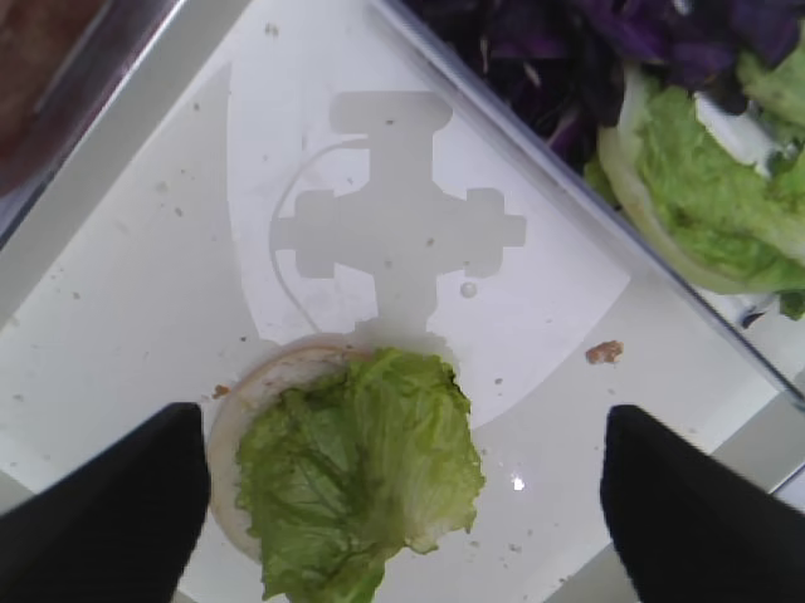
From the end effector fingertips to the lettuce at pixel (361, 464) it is 3.6 inches.
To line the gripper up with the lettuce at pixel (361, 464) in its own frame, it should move 0.6 inches to the left and 2.3 inches down.
